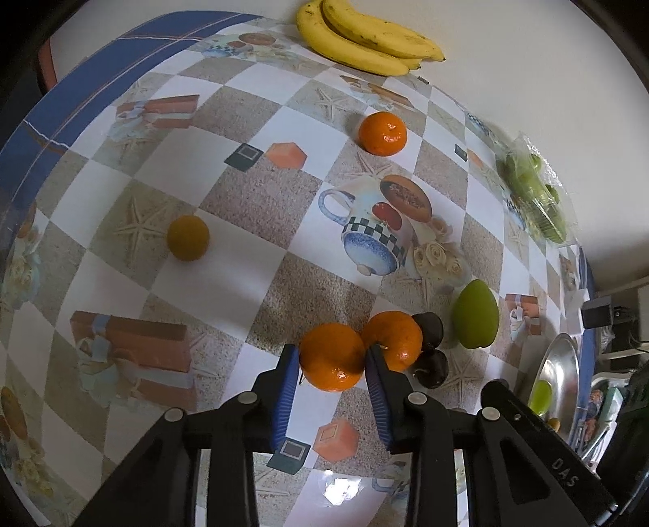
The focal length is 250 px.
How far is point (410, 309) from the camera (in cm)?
17.4
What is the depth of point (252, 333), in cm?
13.7
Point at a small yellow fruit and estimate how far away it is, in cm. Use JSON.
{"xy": [188, 237], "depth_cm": 11.7}
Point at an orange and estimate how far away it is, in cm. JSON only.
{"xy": [332, 356], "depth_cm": 11.5}
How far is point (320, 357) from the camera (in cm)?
11.5
